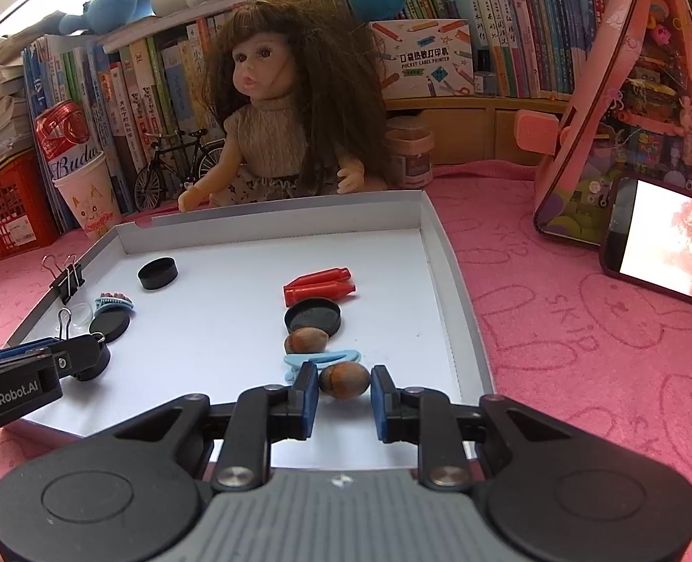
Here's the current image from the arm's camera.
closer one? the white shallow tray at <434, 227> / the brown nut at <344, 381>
The brown nut.

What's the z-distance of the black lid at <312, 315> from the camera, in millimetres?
216 millimetres.

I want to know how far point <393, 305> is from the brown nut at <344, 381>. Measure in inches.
3.4 inches.

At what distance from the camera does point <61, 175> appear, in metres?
0.324 metres.

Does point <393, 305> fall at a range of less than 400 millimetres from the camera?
Yes.

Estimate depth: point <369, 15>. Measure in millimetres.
334 millimetres.

